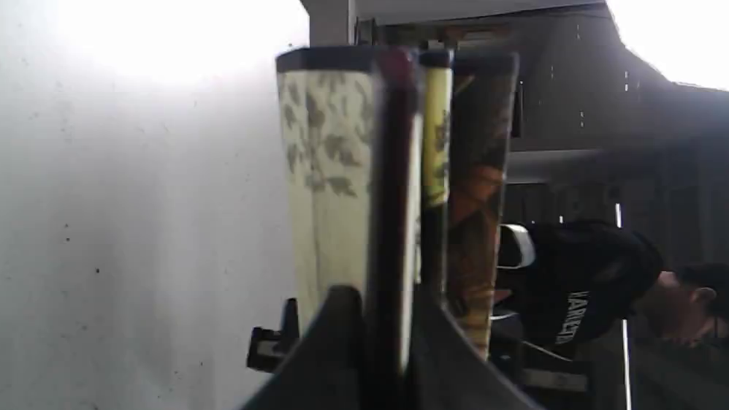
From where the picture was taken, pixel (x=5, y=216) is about 21.2 cm away.
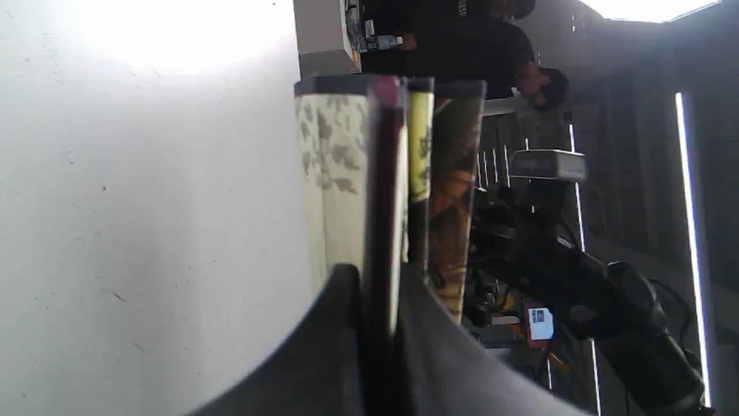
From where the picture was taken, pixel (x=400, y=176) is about 8.5 cm away.
